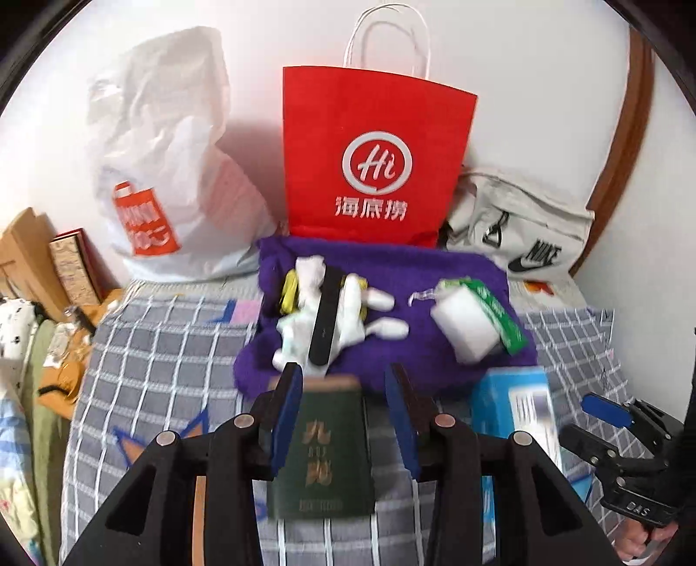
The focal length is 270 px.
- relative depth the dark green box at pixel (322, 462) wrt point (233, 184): -0.10 meters
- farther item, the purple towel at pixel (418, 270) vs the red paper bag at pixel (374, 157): the purple towel
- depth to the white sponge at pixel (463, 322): 0.28 meters
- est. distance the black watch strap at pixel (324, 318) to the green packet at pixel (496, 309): 0.23 meters
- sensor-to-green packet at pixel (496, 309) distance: 0.32 meters
